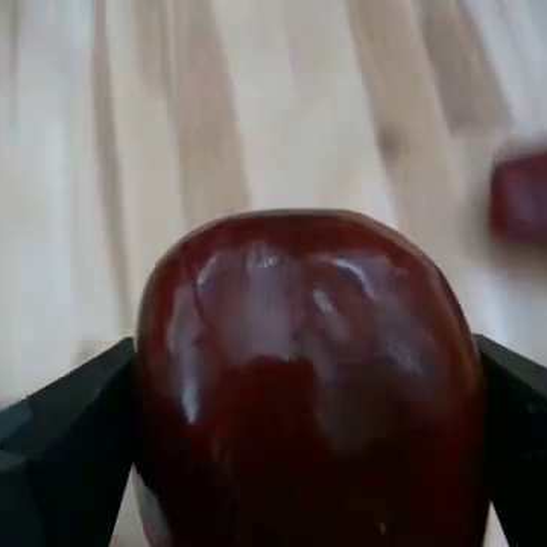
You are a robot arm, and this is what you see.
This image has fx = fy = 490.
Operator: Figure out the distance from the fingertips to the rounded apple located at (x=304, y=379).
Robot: 35 mm
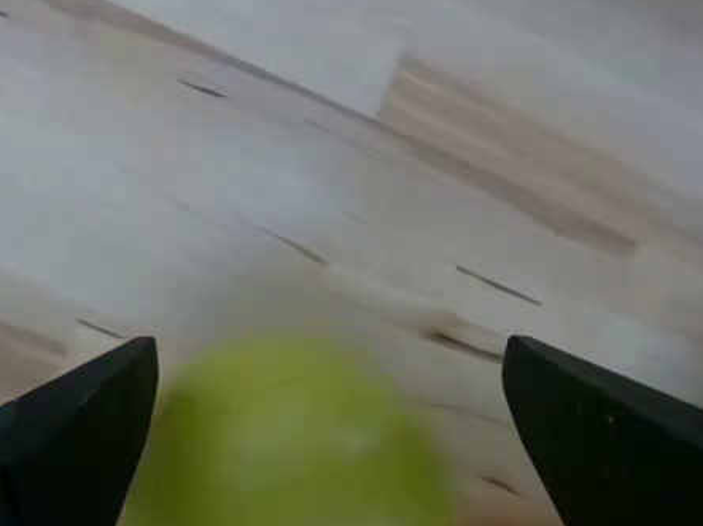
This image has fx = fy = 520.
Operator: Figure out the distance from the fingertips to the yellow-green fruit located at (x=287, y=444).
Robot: 53 mm
